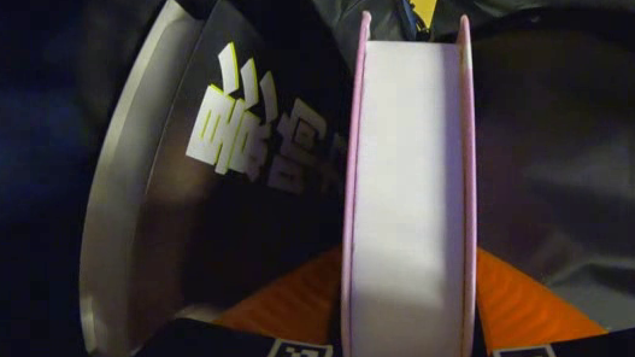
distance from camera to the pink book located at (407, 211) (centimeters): 11.1
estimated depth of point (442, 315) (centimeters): 10.2
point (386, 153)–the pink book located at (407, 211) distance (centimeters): 2.1
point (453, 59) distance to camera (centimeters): 11.6
